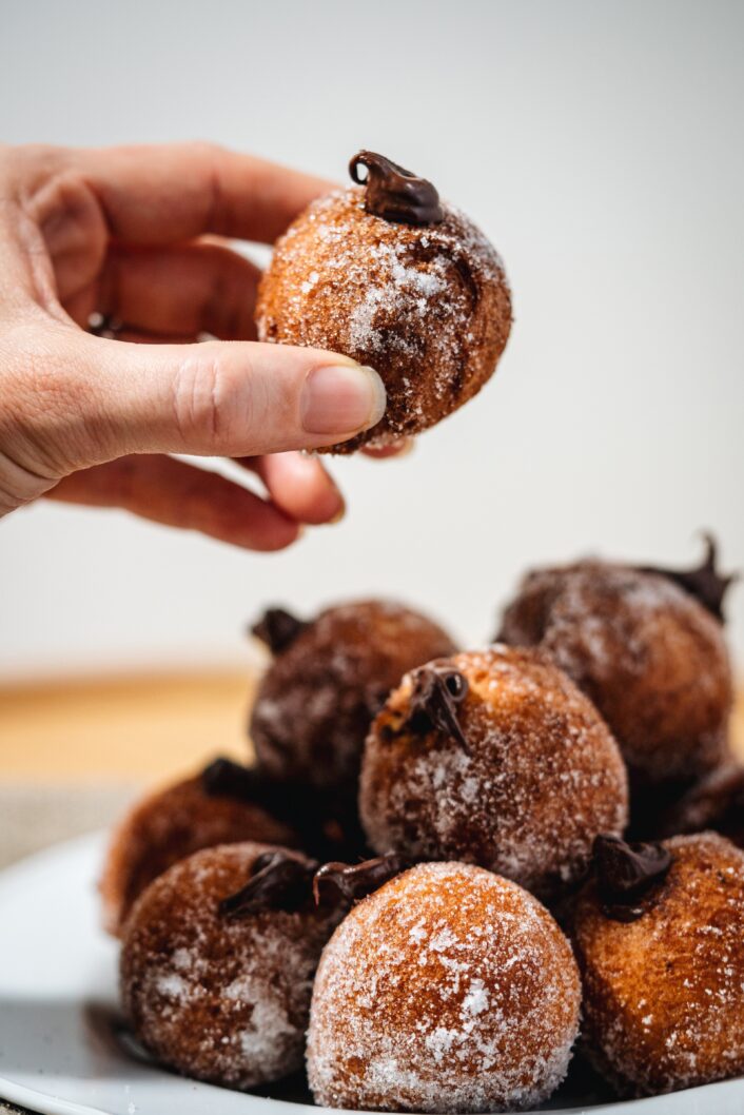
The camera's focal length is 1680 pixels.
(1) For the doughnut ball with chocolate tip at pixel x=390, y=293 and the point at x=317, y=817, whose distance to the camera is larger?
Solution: the point at x=317, y=817
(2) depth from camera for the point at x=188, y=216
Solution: 42.3 centimeters
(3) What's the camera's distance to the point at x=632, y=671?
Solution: 36.6 centimeters
